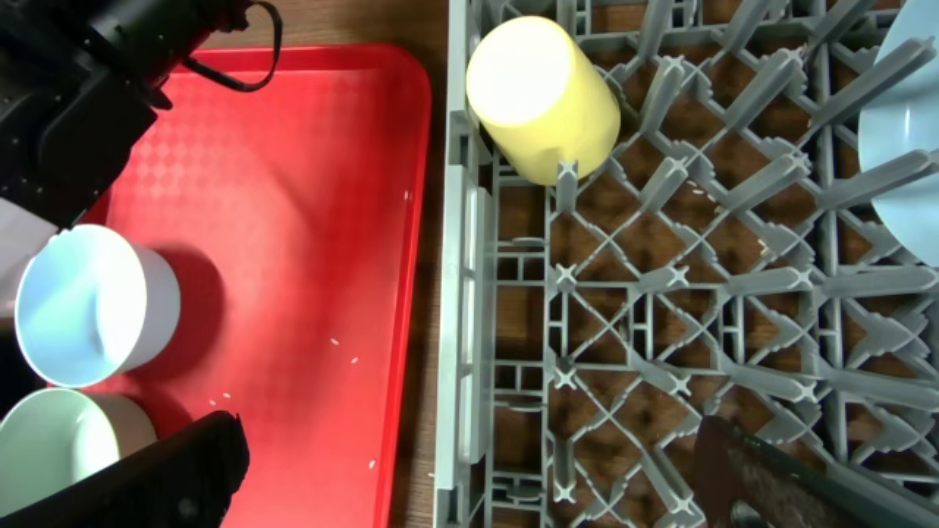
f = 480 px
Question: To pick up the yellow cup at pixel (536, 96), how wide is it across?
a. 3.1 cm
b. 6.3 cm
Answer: b

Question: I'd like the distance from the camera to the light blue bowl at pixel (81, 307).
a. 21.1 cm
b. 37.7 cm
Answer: b

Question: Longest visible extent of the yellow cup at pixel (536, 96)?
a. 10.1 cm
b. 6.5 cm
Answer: a

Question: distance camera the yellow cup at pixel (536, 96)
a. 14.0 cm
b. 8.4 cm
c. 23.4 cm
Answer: c

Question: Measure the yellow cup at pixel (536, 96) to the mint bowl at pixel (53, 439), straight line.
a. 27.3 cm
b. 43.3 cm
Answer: b

